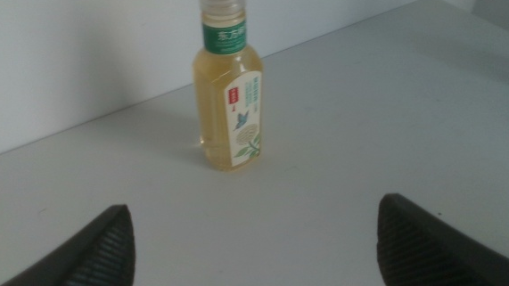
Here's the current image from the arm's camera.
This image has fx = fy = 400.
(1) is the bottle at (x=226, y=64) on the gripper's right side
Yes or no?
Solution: No
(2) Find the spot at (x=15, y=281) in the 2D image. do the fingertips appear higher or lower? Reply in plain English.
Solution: In the 2D image, the fingertips appear higher than the spot at (x=15, y=281).
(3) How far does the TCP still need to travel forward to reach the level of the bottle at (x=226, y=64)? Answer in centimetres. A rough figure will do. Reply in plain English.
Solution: The forward distance from the fingertips along the gripper's axis to the bottle at (x=226, y=64) is 27 cm.
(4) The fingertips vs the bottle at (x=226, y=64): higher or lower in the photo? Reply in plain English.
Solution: The fingertips are lower in the photo.
